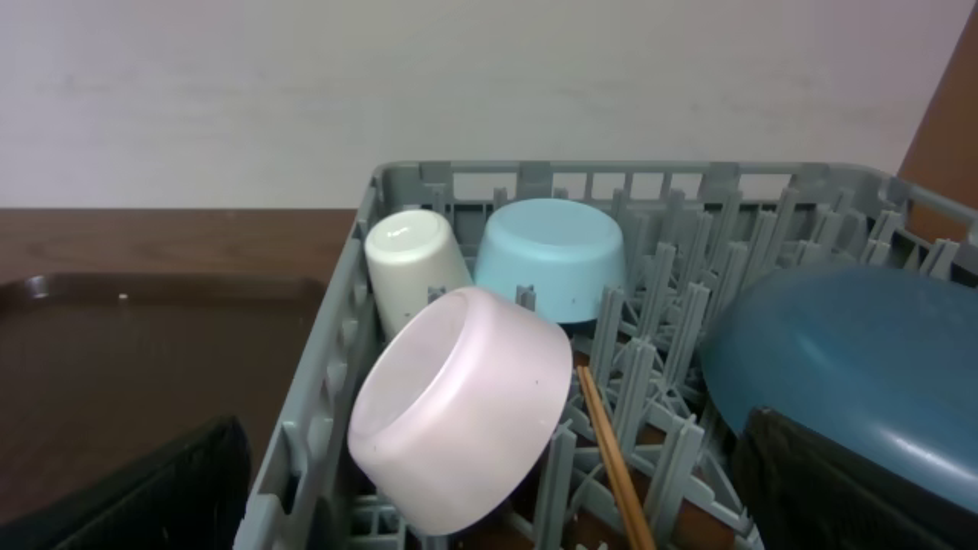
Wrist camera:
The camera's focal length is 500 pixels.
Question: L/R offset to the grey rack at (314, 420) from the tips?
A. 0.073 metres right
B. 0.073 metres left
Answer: B. 0.073 metres left

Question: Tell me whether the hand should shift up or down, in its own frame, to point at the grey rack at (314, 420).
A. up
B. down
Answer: B. down

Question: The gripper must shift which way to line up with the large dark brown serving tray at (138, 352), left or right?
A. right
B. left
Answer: B. left

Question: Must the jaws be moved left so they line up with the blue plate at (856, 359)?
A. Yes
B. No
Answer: B. No

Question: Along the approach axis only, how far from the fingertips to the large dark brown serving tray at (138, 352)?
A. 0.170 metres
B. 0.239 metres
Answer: B. 0.239 metres

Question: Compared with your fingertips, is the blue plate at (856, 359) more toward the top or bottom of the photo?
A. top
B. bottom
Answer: A. top

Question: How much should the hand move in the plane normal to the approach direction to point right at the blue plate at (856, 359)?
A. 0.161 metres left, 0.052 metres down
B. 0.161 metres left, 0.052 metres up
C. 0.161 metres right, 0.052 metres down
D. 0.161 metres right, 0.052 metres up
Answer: C. 0.161 metres right, 0.052 metres down

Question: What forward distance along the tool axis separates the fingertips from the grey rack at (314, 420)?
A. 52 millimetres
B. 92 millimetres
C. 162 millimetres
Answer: B. 92 millimetres

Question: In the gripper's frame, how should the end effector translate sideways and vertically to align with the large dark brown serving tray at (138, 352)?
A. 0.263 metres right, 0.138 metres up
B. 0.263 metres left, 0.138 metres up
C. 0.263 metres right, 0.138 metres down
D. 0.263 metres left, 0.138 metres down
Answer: D. 0.263 metres left, 0.138 metres down

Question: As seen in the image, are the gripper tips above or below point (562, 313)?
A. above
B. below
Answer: B. below

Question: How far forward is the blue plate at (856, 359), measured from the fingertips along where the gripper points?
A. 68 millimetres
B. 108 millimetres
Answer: B. 108 millimetres

